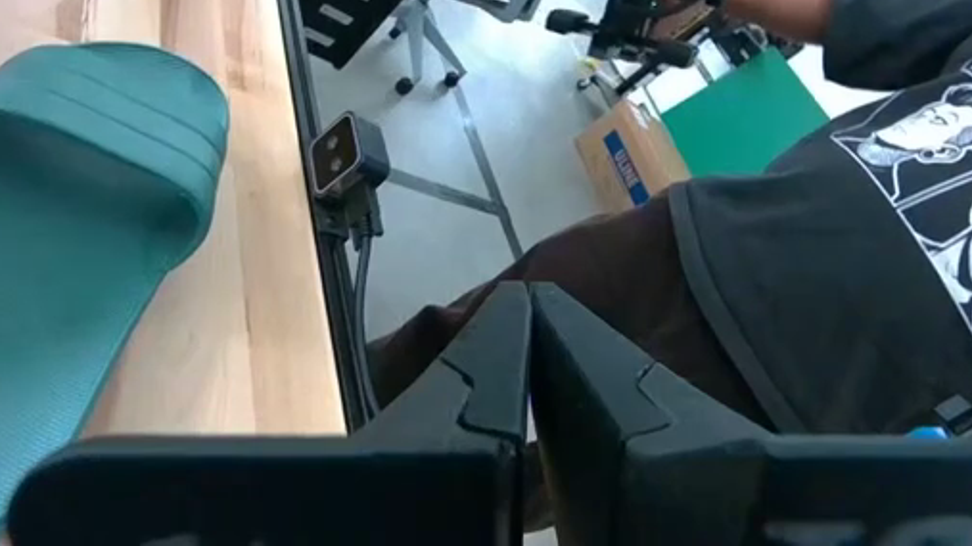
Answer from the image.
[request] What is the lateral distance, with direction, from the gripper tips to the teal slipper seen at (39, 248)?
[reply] 18.6 centimetres left.
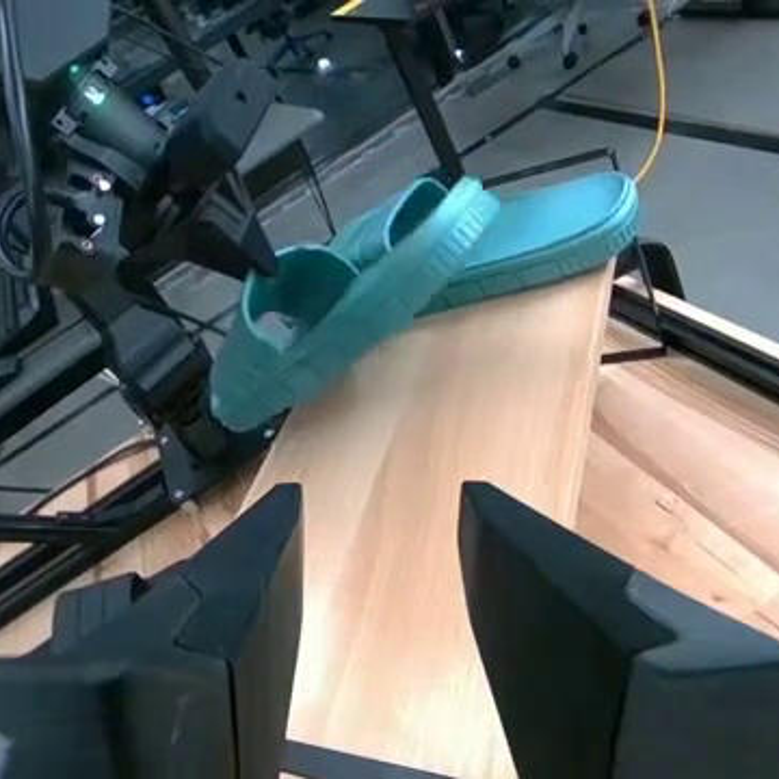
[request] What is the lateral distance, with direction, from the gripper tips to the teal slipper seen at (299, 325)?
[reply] 2.6 centimetres left.
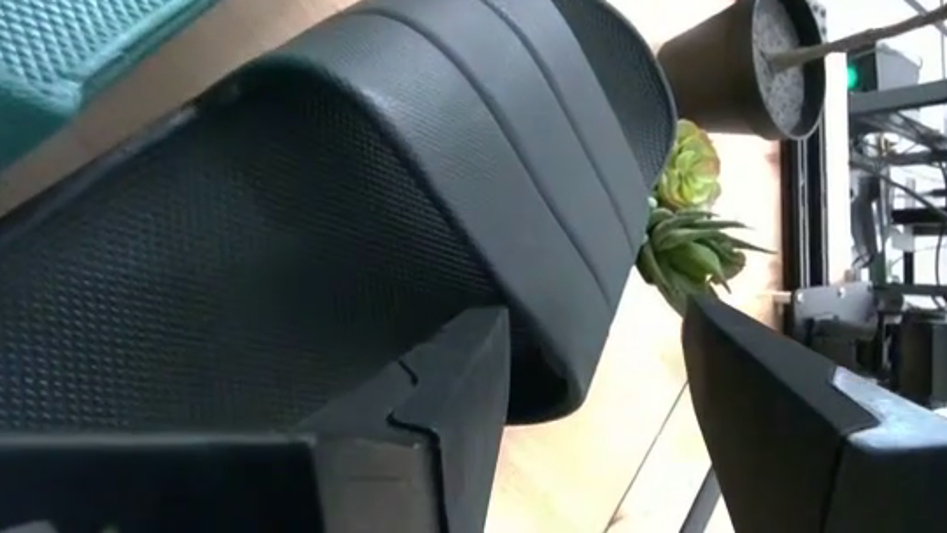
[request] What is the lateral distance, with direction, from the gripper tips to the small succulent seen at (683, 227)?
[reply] 6.7 centimetres right.
